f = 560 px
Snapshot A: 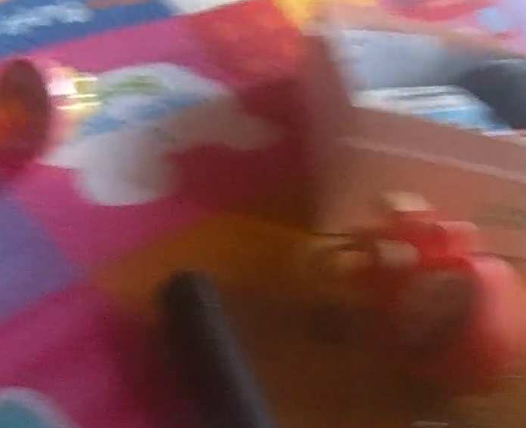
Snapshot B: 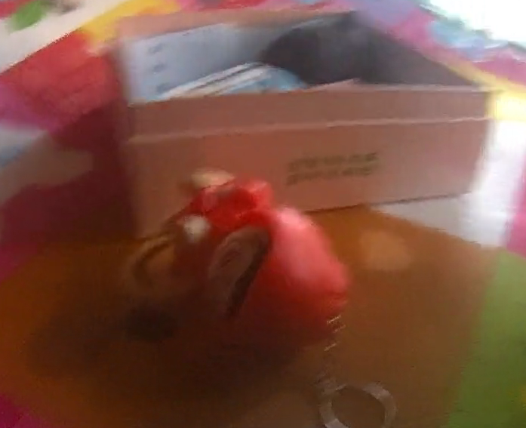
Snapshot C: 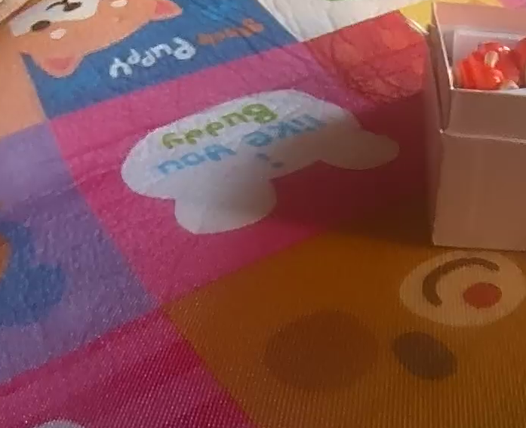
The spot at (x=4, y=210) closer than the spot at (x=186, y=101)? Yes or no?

Yes.

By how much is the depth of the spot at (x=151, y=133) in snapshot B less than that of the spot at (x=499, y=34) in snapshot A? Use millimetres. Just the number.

327

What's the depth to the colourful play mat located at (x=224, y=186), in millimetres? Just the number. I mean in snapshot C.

287

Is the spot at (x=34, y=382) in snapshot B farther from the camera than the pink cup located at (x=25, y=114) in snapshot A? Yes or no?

No.

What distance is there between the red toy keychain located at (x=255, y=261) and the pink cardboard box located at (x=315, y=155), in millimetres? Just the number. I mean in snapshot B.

107

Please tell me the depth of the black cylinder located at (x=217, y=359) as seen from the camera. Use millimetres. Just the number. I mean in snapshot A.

179

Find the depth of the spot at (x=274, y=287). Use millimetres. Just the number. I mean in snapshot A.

235

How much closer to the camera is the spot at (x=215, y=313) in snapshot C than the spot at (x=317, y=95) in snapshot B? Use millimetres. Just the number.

56

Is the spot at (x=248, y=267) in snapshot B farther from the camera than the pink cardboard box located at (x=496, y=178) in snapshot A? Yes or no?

No.

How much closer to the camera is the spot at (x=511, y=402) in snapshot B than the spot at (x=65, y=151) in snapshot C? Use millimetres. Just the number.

144

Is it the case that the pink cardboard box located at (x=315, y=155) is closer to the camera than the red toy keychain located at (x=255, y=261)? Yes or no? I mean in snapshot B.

No.

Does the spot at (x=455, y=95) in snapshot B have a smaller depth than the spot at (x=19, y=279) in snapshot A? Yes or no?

No.

